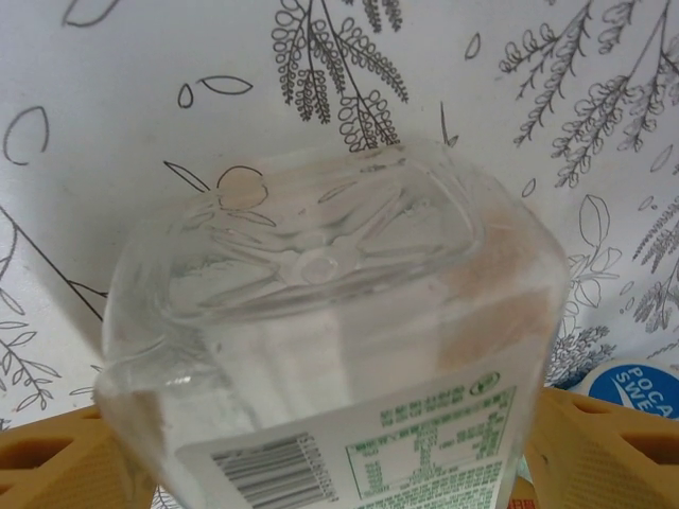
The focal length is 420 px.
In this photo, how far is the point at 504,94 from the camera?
0.081 metres

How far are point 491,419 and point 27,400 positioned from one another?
0.102 metres

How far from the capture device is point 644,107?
92 millimetres

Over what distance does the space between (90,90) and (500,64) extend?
70 millimetres

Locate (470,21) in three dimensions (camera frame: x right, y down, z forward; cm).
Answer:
(2.3, -4.0, 7.1)

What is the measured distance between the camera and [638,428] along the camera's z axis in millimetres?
70

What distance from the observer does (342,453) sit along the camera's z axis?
0.065 meters

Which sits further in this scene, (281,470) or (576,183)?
(576,183)

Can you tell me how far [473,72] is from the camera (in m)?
0.077

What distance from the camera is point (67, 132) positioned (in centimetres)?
6.5

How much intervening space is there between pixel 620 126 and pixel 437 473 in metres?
0.085

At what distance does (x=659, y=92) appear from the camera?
90 mm

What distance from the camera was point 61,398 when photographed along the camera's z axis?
9.9 centimetres

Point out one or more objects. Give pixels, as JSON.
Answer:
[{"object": "clear bottle", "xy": [318, 308]}]

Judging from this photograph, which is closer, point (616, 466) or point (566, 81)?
point (616, 466)

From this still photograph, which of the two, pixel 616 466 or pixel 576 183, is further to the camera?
pixel 576 183

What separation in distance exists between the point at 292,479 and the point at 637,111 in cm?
10.3

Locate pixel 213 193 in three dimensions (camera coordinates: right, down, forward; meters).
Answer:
(-0.023, -0.011, 0.078)
